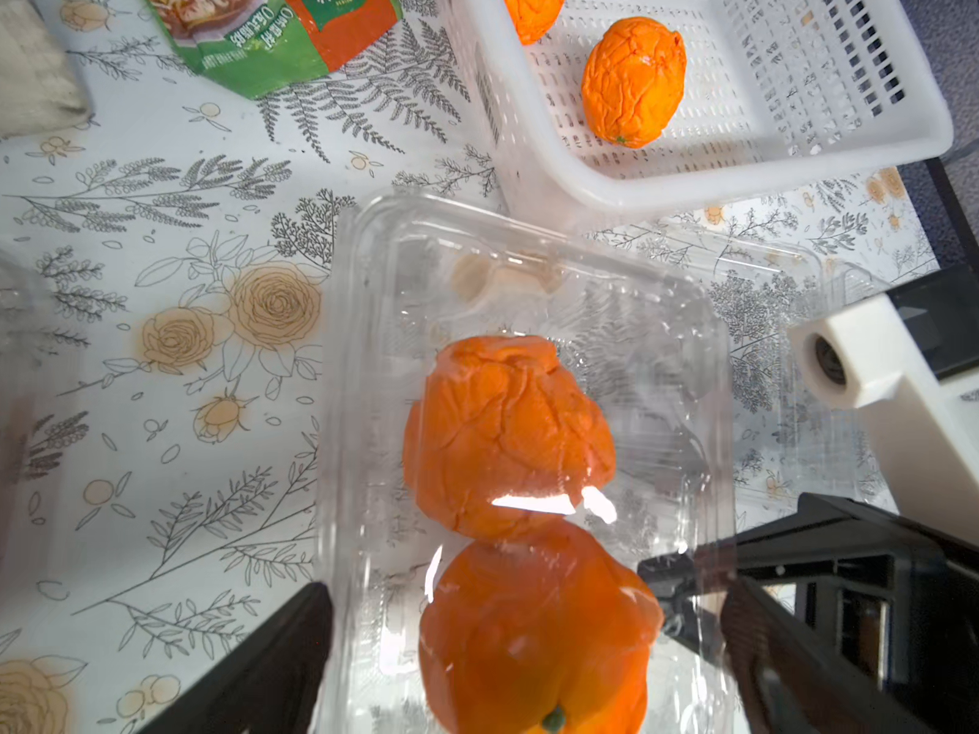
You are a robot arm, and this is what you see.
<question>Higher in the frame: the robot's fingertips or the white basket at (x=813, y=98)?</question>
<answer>the white basket at (x=813, y=98)</answer>
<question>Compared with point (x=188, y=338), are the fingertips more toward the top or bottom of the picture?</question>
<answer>bottom</answer>
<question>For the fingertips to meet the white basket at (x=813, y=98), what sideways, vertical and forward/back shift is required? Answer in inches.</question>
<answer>right by 9.5, then up by 4.7, then forward by 13.3</answer>
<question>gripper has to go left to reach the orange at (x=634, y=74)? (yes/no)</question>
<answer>no</answer>
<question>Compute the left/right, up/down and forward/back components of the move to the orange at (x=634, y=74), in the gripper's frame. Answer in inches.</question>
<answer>right by 2.6, then up by 4.8, then forward by 9.1</answer>
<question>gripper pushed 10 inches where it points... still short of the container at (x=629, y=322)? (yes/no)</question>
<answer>no</answer>
